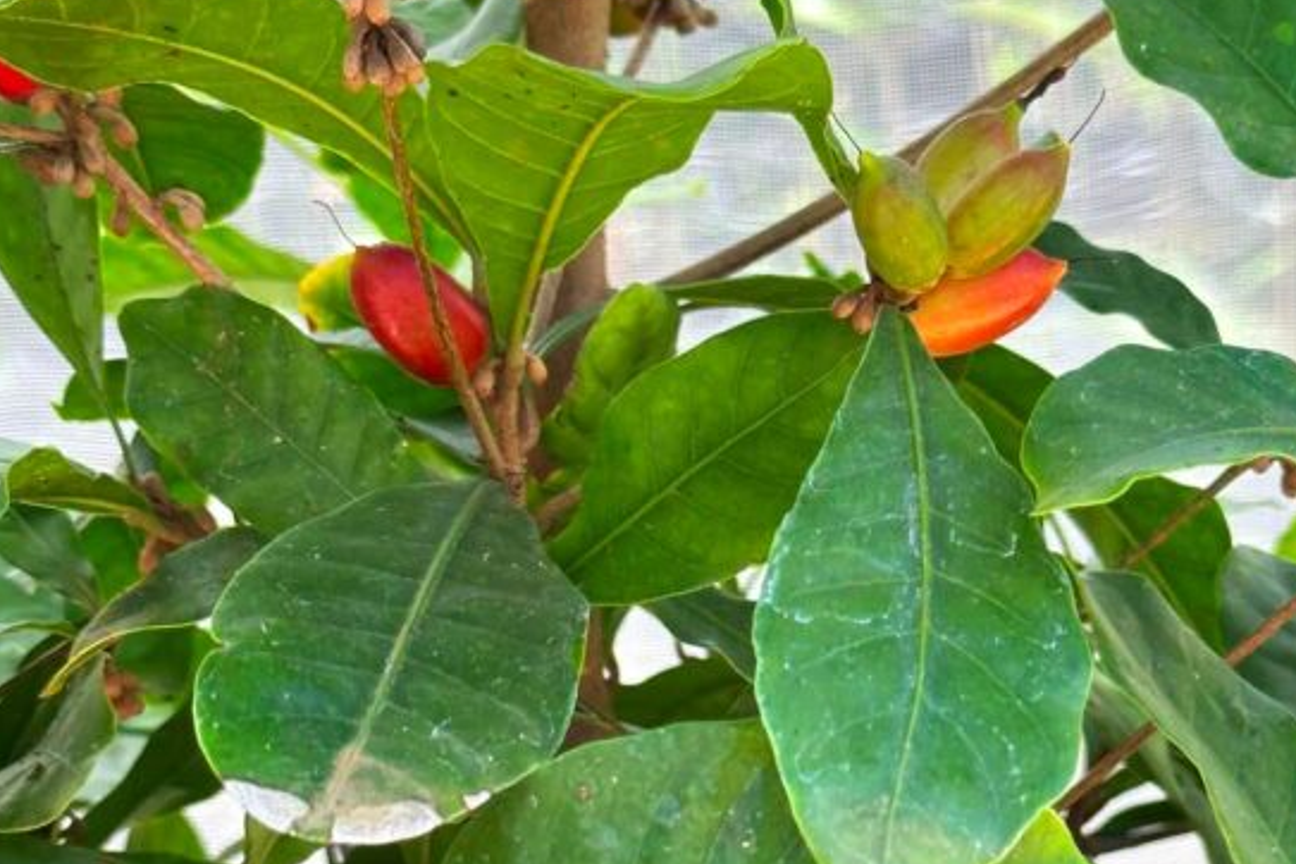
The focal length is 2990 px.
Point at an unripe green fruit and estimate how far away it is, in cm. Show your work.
Position in the image: (898, 225)
Edges: (872, 151), (920, 292)
Size in the image = √((920 - 872)² + (292 - 151)²) = 149 px
Physical size ≈ 2.0 cm
Depth = focal length × physical size / size in the image = 2990 × 2.0 / 149 = 40.1 cm
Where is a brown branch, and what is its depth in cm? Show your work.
Position in the image: (435, 297)
Edges: (383, 96), (497, 478)
Size in the image = √((497 - 383)² + (478 - 96)²) = 399 px
Physical size ≈ 5.8 cm
Depth = focal length × physical size / size in the image = 2990 × 5.8 / 399 = 43.5 cm
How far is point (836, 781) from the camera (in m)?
0.355
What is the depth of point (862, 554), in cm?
38.3
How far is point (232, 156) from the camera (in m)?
0.530
